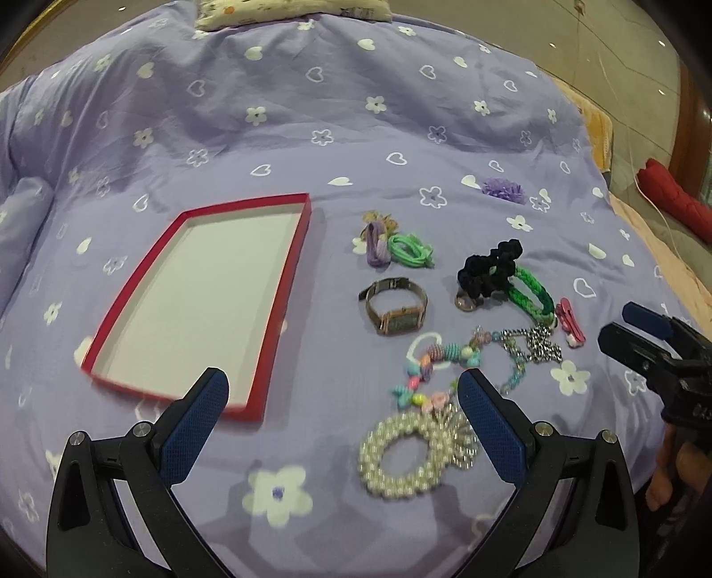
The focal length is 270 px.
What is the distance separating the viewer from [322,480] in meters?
0.138

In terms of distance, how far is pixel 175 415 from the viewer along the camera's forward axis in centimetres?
7.0

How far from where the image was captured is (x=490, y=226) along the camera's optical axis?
34.2cm

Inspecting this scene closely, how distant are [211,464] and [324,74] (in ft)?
2.103

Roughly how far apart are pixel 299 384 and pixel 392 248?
0.171m

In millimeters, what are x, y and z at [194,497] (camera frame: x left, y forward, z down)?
(96, 121, 133)

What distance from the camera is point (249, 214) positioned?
36.8 centimetres

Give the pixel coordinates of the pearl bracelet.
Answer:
[412,458]

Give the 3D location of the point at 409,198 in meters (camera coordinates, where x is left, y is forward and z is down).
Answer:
(-0.097, 0.379, -0.139)

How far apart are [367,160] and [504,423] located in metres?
0.476

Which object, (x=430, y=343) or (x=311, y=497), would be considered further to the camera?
(x=430, y=343)

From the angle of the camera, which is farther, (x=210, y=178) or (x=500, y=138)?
(x=500, y=138)

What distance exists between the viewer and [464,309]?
0.247 metres

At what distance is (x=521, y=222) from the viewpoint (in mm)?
354

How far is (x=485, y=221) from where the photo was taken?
1.146ft

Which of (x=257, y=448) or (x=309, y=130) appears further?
(x=309, y=130)

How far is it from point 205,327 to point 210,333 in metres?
0.012

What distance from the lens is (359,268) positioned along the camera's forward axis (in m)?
0.289
